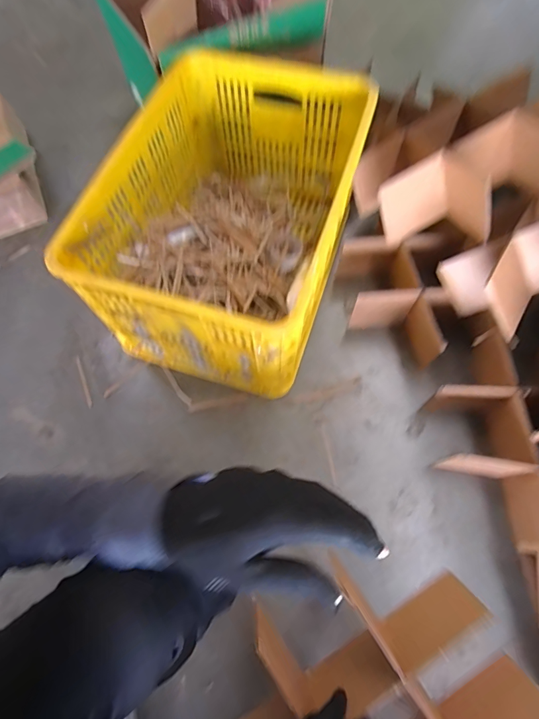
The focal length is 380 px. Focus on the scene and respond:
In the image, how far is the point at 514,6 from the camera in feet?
5.082

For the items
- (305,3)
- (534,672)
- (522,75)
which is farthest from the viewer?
(305,3)

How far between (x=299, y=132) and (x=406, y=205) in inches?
13.30

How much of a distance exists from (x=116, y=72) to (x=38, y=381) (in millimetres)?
1049

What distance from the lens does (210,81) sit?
0.831m

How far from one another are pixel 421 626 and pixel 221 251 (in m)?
0.714

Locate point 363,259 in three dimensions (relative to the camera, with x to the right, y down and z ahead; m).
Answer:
(0.218, -0.233, 0.891)

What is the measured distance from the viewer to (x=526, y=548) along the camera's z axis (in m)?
0.665

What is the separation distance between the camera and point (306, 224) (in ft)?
3.250

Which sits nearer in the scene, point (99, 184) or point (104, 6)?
point (99, 184)

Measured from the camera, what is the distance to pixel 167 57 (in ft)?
2.613

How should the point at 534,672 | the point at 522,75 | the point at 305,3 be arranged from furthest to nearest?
1. the point at 305,3
2. the point at 522,75
3. the point at 534,672

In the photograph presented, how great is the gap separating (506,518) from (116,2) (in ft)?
5.102

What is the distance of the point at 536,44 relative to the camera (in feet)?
4.980

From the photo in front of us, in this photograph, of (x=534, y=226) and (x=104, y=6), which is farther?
(x=104, y=6)

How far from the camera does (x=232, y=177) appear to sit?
1034 mm

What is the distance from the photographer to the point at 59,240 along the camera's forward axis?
2.022 ft

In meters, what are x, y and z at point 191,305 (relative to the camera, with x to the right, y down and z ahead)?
(-0.116, -0.080, 0.565)

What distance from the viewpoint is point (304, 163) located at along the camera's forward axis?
950 mm

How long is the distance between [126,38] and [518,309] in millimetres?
1299

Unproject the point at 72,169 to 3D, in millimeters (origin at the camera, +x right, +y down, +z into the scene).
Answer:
(-553, -535, 1077)

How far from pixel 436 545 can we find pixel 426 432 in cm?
20.9

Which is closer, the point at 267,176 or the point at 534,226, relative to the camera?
the point at 534,226
